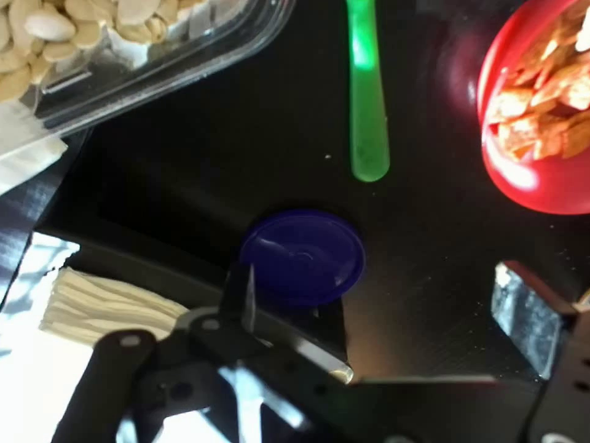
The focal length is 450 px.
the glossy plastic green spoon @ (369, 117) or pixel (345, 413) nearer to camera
pixel (345, 413)
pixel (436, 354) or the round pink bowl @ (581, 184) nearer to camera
the round pink bowl @ (581, 184)
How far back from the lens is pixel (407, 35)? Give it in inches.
8.8 inches
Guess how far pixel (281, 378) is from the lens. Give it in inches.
3.5 inches
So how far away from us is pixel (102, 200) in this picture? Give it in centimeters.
29.1 centimeters
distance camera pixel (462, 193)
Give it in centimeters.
28.7 centimeters
